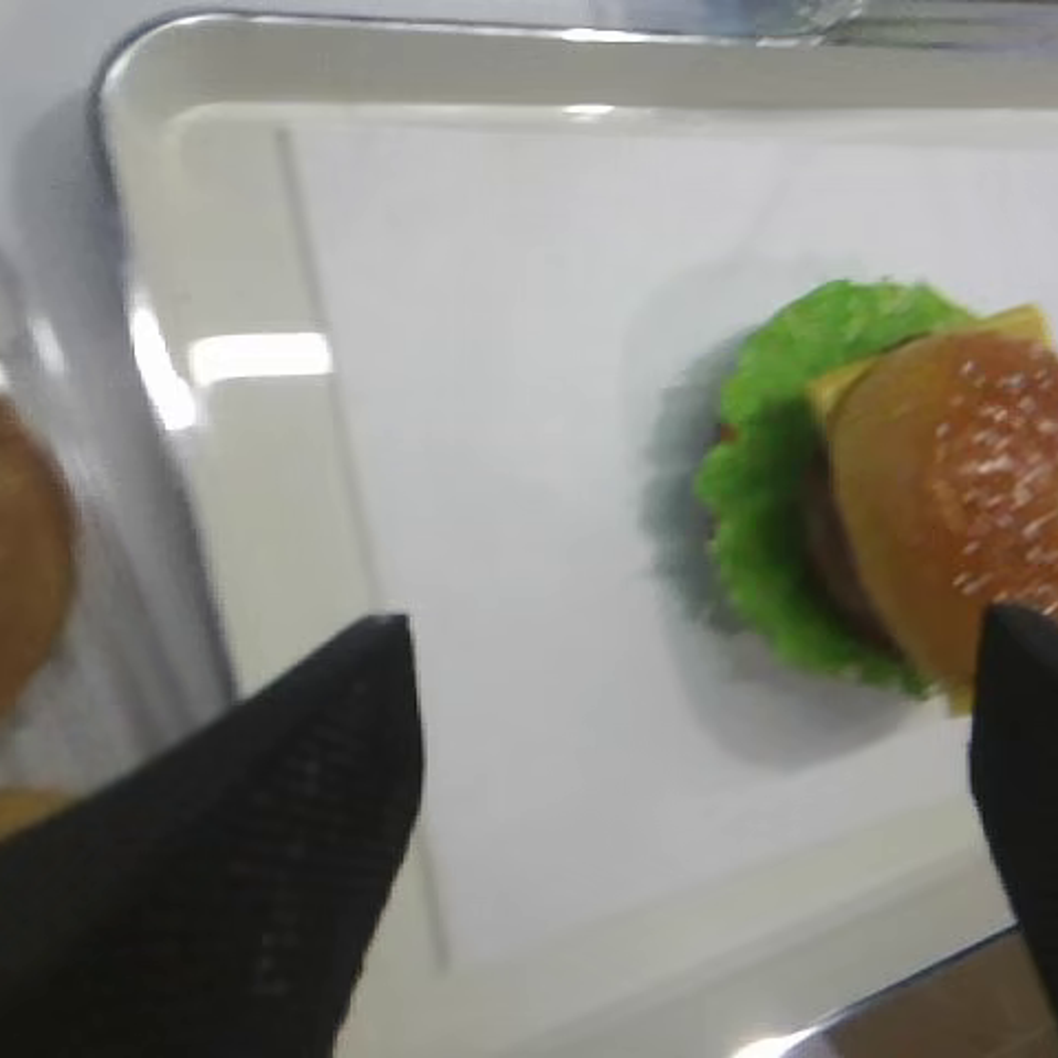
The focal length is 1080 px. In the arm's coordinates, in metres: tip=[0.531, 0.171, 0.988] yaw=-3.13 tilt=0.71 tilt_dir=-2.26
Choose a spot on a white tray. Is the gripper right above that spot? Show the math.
White tray: at (419, 439)
Where the gripper would land: (380, 684)
Gap right in the image: about 0.007 m
Gap up in the image: about 0.057 m
Image right, in the arm's axes = (cos(yaw), sin(yaw)) = (cos(-3.13), sin(-3.13)) = (-1.000, -0.012)
Image up, in the arm's axes = (-sin(yaw), cos(yaw)) = (0.012, -1.000)
Move = gap right * image right + gap up * image up = 0.007 * (-1.000, -0.012) + 0.057 * (0.012, -1.000) = (-0.006, -0.057) m
New position = tip + move = (0.531, 0.171) + (-0.006, -0.057) = (0.525, 0.114) m
Distance to move = sqrt((-0.006)^2 + (-0.057)^2) = 0.057 m
Lined up (within 0.02 m)? 0.057 >= 0.02, so no
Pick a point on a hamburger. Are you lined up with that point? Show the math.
Hamburger: at (959, 510)
Where the gripper would land: (380, 684)
Gap right in the image: about 0.106 m
Gap up in the image: about 0.038 m
Image right, in the arm's axes = (cos(yaw), sin(yaw)) = (cos(-3.13), sin(-3.13)) = (-1.000, -0.012)
Image up, in the arm's axes = (-sin(yaw), cos(yaw)) = (0.012, -1.000)
Move = gap right * image right + gap up * image up = 0.106 * (-1.000, -0.012) + 0.038 * (0.012, -1.000) = (-0.106, -0.039) m
New position = tip + move = (0.531, 0.171) + (-0.106, -0.039) = (0.425, 0.132) m
Distance to move = sqrt((-0.106)^2 + (-0.039)^2) = 0.113 m
Lined up (within 0.02 m)? 0.113 >= 0.02, so no
